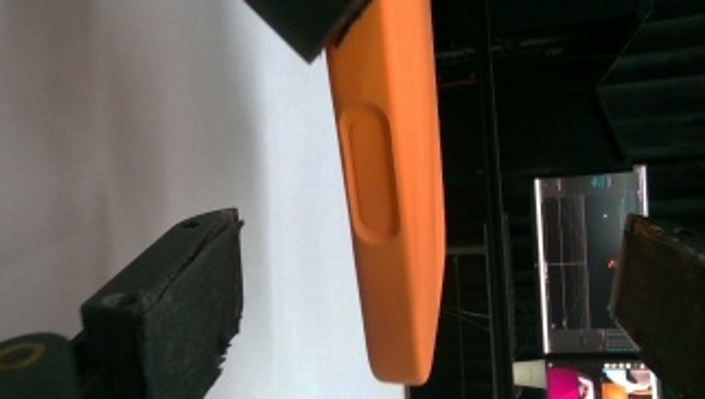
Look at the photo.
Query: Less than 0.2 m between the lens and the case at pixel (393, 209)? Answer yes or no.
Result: Yes
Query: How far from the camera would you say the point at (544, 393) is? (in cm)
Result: I'd say 132.3 cm.
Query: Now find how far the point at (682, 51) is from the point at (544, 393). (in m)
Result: Looks like 1.409 m.
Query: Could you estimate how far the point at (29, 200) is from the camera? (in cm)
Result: It's roughly 11.8 cm from the lens.
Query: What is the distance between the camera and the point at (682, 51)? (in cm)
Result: That's 175.4 cm.
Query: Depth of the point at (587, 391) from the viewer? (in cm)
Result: Somewhere near 129.5 cm.
